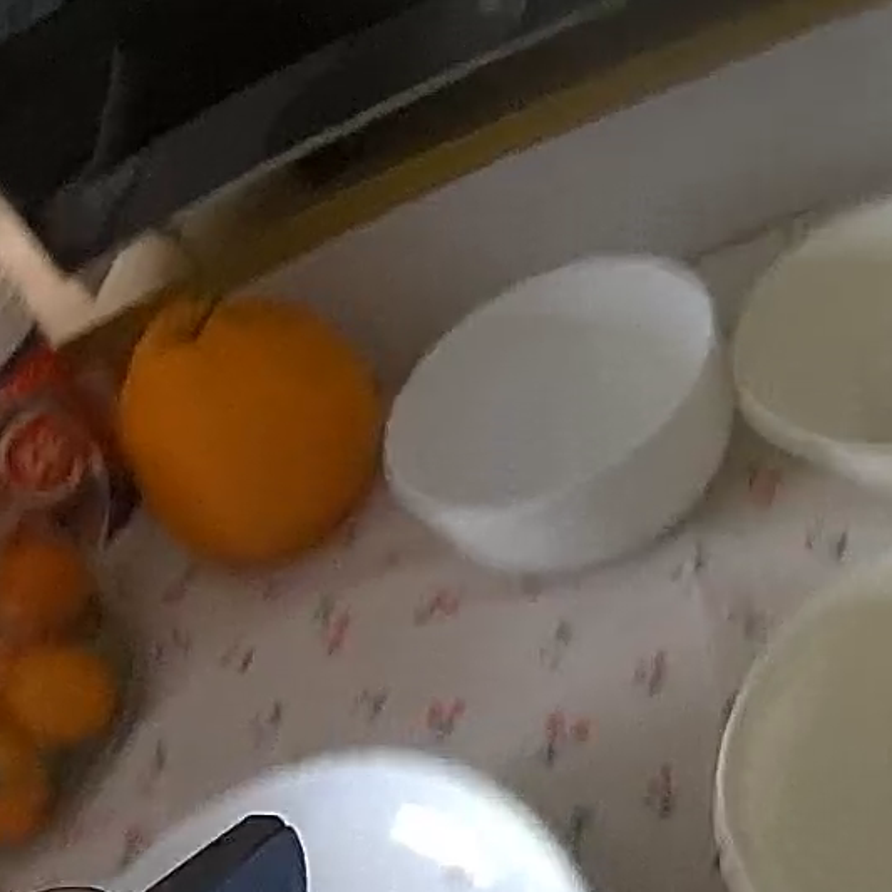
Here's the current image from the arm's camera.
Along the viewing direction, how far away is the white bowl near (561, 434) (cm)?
42.1 cm

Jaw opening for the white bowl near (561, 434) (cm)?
10.9 cm

